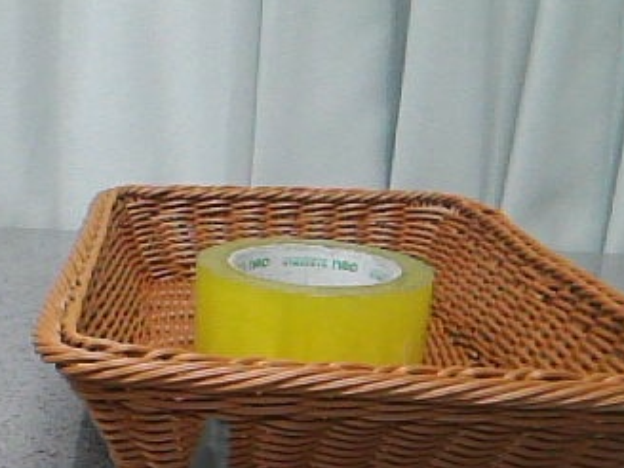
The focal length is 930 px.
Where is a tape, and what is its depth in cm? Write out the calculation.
Pixel: (290, 299)
Opposite edges: (197, 294), (429, 306)
Apparent span = sqrt((429 - 197)^2 + (306 - 294)^2) = 232 px
True span: about 10.4 cm
Depth = focal length * true span / apparent span = 930 * 10.4 / 232 = 41.7 cm
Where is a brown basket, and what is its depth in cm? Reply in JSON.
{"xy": [552, 381], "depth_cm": 30.1}
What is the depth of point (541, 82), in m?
0.753
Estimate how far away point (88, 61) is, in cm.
74.5
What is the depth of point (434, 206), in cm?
60.5
